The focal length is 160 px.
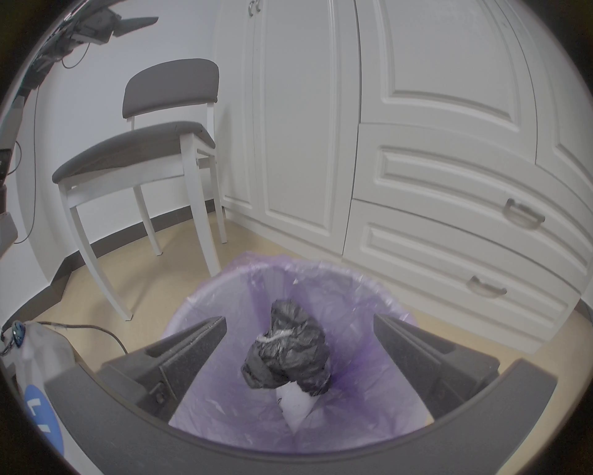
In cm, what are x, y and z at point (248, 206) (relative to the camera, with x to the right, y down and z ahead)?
(-22.7, -14.7, 72.1)

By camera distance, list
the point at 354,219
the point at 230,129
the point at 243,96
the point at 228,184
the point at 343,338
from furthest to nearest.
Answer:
the point at 228,184
the point at 230,129
the point at 243,96
the point at 354,219
the point at 343,338

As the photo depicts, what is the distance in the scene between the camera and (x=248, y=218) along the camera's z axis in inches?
30.72

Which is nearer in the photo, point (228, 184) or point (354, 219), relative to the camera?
point (354, 219)

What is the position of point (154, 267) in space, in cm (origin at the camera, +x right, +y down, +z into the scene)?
(-59.6, 12.2, 52.2)

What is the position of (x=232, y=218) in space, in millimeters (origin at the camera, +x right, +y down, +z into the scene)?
(-384, -116, 905)

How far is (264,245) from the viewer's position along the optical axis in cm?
70.8

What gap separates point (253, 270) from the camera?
0.185m

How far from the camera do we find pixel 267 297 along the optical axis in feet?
0.617

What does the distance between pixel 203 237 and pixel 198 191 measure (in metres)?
0.092

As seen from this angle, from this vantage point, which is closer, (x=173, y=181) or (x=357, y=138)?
(x=357, y=138)

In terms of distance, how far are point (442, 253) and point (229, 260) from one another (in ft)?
2.235

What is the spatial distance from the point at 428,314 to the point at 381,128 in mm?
491

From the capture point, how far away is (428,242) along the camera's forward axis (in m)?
0.298

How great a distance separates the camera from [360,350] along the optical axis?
0.501 ft

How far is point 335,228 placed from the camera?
45.8 centimetres

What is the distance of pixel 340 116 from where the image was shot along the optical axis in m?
0.322

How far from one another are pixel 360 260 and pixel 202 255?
606mm

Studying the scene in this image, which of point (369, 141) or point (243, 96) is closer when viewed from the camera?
point (369, 141)

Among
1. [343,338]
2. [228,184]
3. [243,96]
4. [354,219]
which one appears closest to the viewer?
[343,338]

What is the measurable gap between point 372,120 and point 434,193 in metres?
0.204

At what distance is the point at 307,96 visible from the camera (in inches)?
13.64

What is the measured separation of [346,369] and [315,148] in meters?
0.471
